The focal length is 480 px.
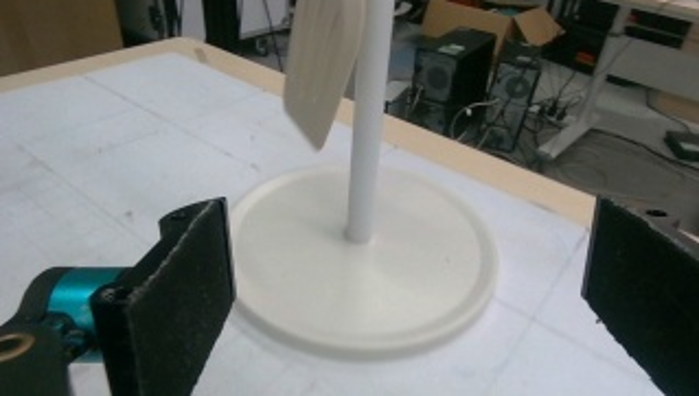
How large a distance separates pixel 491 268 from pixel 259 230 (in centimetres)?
17.2

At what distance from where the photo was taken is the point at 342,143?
19.67 inches

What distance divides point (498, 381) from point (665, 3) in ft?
4.474

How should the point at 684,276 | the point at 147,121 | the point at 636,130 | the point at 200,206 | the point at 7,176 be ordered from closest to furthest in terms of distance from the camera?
the point at 684,276 → the point at 200,206 → the point at 7,176 → the point at 147,121 → the point at 636,130

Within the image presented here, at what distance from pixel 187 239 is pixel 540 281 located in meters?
0.317

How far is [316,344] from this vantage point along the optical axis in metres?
0.279

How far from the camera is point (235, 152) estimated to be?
1.547ft

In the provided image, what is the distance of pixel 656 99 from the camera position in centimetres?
230.4

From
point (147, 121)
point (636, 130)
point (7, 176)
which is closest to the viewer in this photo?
point (7, 176)

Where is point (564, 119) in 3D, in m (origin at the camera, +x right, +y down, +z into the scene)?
(0.941, -0.346, 2.070)

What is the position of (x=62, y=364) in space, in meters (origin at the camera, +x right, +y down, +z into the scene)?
(-0.035, 0.020, 0.058)

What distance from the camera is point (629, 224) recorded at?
0.281 ft

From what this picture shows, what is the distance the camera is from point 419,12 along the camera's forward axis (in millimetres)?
3075

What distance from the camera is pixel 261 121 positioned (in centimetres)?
52.8

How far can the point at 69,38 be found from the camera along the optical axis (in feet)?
5.780

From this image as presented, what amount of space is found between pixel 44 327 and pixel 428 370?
24.6 cm

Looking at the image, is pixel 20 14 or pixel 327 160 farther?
pixel 20 14

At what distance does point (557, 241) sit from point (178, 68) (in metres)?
0.517

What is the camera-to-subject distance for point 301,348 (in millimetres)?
283

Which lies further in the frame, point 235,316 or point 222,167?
point 222,167

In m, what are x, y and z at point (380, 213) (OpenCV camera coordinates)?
(0.025, 0.012, 0.383)

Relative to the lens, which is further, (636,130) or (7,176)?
(636,130)

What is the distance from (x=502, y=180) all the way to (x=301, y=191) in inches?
8.18
